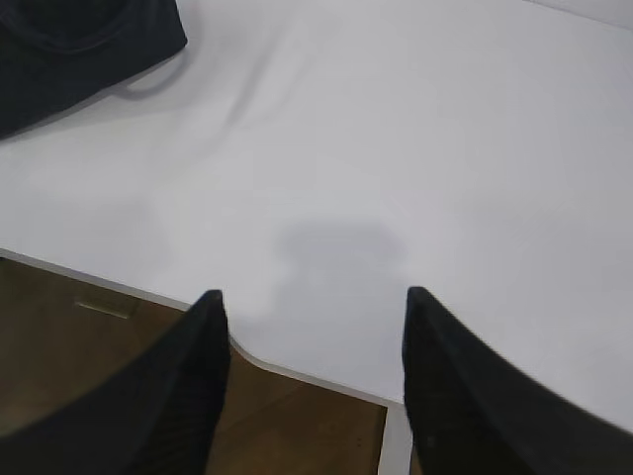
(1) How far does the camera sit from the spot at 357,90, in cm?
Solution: Maybe 51.7 cm.
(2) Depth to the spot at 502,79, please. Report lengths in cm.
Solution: I'd say 56.4 cm.
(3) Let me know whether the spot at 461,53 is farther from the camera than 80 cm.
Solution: No.
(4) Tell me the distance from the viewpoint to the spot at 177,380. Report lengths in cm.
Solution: 7.9 cm, roughly.
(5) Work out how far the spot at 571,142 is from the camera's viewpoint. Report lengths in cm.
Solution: It's about 52.0 cm away.
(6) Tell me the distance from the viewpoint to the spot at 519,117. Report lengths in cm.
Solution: Its depth is about 53.1 cm.
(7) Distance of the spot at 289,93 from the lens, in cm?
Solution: Approximately 49.9 cm.
